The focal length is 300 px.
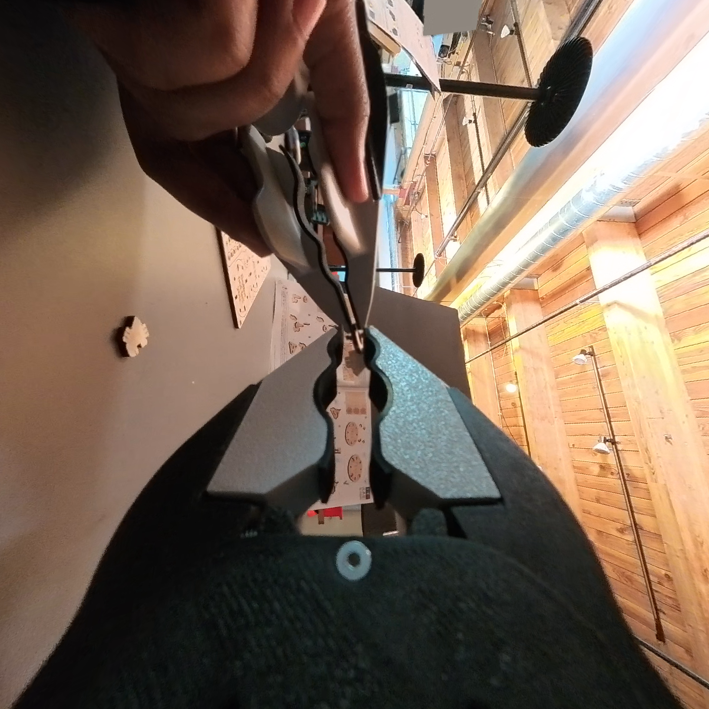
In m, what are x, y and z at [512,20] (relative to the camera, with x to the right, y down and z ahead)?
(2.287, -4.820, 4.314)

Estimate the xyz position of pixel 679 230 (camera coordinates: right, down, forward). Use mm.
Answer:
(2515, -958, 2302)

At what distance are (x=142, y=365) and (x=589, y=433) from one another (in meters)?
3.85

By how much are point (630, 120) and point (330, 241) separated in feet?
7.40

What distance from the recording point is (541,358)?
3.60m

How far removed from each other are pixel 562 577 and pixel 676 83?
293.7 cm

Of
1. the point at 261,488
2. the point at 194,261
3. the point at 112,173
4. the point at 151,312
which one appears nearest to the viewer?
the point at 261,488

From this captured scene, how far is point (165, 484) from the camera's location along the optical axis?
2.58 inches

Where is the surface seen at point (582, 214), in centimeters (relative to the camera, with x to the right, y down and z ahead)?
(173.6, -106.0, 226.7)

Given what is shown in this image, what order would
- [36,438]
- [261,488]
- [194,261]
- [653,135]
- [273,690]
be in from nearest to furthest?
[273,690]
[261,488]
[36,438]
[194,261]
[653,135]

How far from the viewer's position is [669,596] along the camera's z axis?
2300mm

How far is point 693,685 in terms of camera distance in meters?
2.11

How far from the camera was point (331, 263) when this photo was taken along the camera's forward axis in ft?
6.90

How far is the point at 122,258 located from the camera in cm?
12.4

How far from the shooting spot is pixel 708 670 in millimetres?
1801

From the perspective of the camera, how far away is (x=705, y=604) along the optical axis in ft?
6.00

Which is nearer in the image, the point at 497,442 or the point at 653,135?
the point at 497,442

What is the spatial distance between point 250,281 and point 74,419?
0.24 metres

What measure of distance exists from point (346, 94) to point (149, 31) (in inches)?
2.39

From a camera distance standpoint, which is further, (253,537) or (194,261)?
(194,261)

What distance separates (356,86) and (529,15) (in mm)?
6268

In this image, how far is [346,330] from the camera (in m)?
0.16

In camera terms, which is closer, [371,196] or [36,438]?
[36,438]
